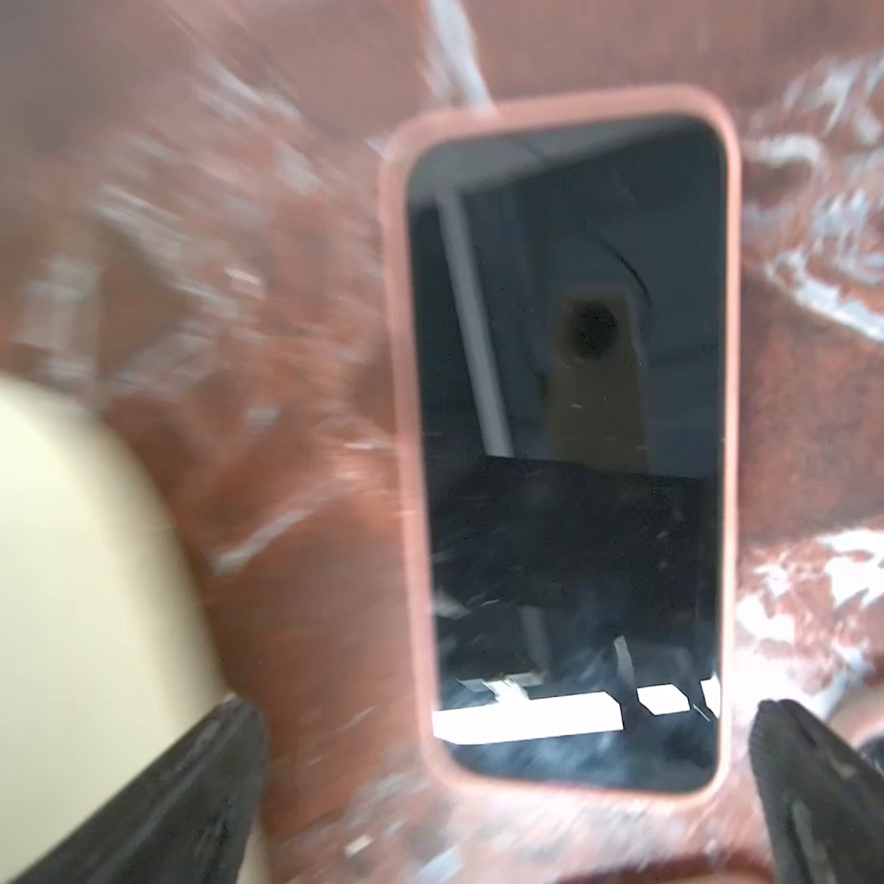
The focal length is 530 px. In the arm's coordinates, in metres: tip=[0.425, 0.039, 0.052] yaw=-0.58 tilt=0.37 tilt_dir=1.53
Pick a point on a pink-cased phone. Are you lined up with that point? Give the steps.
Pink-cased phone: at (565, 446)
Where the gripper would land: (542, 604)
Offset right in the picture ≈ 0.004 m
Offset up in the picture ≈ 0.039 m
Picture right, in the arm's axes = (cos(yaw), sin(yaw)) = (cos(-0.58), sin(-0.58)) = (0.836, -0.548)
Picture up, in the arm's axes = (-sin(yaw), cos(yaw)) = (0.548, 0.836)
Move = offset right × picture right + offset up × picture up = 0.004 × (0.836, -0.548) + 0.039 × (0.548, 0.836) = (0.025, 0.030) m
New position = tip + move = (0.425, 0.039) + (0.025, 0.030) = (0.450, 0.069) m
Length of the move = √(0.025² + 0.030²) = 0.039 m
Lined up (within 0.02 m)? 0.039 ≥ 0.02, so no
